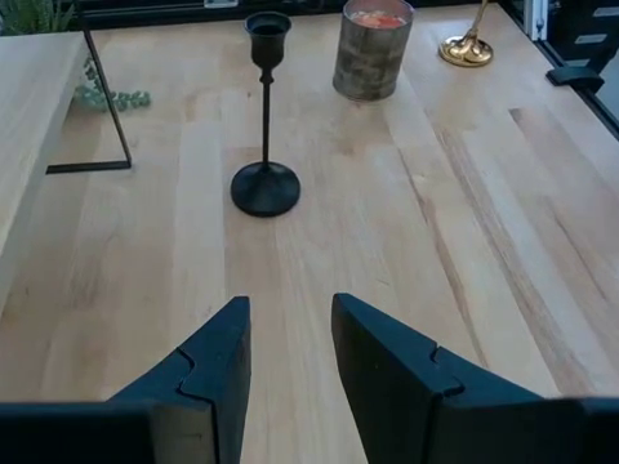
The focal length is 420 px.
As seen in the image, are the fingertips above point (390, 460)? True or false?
true
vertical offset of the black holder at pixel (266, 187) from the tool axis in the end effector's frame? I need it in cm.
down by 3.8 centimetres
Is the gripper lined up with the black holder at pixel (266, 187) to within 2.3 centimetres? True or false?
false
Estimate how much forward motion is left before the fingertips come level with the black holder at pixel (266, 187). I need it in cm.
30.2 centimetres
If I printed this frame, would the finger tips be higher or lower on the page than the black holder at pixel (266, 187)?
lower
